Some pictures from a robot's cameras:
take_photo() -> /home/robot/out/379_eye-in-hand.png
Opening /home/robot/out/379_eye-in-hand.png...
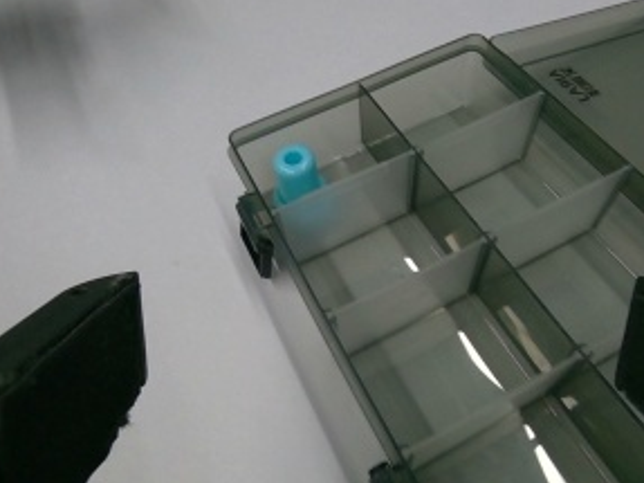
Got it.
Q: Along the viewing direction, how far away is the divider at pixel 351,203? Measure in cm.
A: 20.3 cm.
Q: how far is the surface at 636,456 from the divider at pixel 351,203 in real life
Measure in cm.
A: 13.0 cm.
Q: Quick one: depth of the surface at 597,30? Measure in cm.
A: 26.1 cm.
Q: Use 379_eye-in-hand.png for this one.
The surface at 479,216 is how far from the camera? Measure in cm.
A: 22.3 cm.
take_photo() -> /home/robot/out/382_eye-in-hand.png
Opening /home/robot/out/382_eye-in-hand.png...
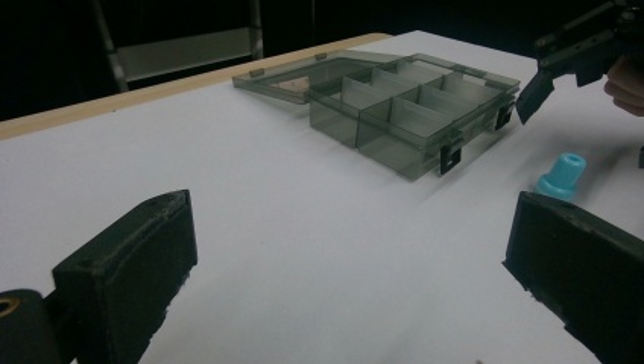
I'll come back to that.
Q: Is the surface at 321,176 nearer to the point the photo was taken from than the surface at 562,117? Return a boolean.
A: True
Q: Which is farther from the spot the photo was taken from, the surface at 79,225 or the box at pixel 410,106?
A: The box at pixel 410,106.
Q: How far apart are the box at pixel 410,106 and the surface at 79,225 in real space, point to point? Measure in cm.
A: 27.6 cm.
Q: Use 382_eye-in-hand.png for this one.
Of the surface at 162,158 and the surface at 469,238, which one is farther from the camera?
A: The surface at 162,158.
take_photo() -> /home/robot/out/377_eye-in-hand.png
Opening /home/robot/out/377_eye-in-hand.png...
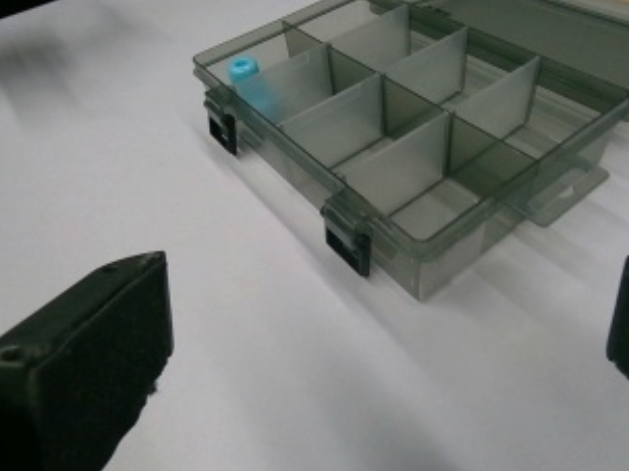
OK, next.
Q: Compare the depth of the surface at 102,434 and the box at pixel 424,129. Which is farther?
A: The box at pixel 424,129.
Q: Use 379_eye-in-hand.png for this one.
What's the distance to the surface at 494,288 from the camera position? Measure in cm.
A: 18.2 cm.
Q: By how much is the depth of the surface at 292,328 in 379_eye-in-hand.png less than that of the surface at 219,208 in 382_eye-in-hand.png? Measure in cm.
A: 3.5 cm.
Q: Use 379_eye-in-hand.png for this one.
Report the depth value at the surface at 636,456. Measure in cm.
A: 14.1 cm.
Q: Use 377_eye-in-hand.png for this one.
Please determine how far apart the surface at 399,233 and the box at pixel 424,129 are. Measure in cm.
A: 6.1 cm.
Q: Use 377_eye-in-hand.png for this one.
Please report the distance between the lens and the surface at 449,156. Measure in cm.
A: 21.7 cm.
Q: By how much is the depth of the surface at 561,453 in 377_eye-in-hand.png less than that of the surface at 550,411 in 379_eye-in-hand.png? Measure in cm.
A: 3.2 cm.
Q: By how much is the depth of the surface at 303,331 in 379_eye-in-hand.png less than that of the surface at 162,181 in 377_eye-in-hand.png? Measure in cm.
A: 6.6 cm.
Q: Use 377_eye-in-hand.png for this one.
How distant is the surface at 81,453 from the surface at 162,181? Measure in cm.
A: 22.2 cm.
